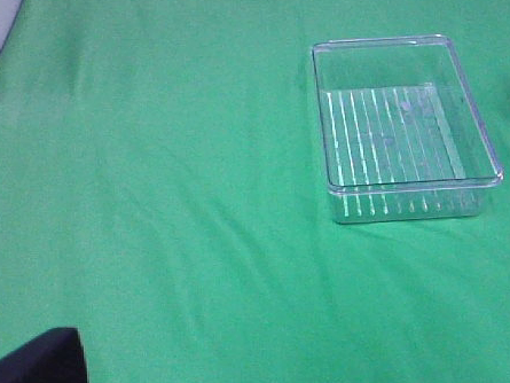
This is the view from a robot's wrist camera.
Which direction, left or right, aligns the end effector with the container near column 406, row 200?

The container near column 406, row 200? right.

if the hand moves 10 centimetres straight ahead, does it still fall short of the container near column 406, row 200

Yep

